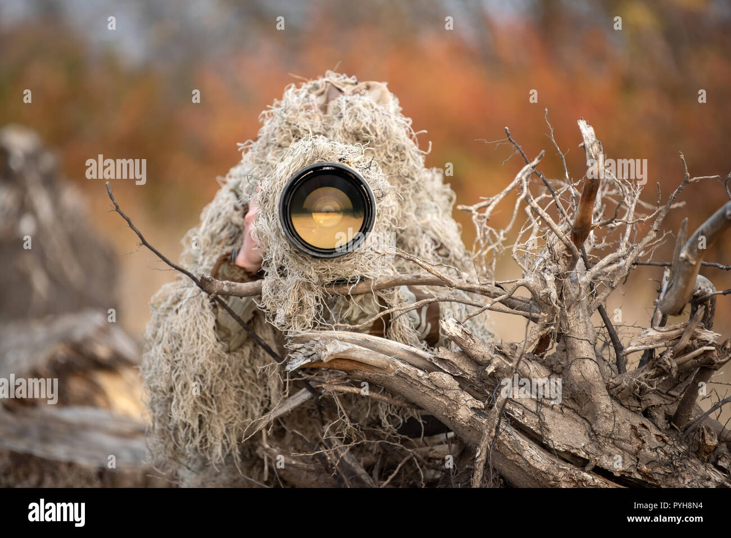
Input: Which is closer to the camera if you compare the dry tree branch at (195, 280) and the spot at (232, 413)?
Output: The dry tree branch at (195, 280)
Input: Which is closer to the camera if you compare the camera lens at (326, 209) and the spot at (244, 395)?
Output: The camera lens at (326, 209)
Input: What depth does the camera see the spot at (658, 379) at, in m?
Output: 1.329 m
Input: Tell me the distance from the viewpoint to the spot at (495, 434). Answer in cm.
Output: 126.1 cm
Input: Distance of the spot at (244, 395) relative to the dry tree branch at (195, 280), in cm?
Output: 29.3 cm
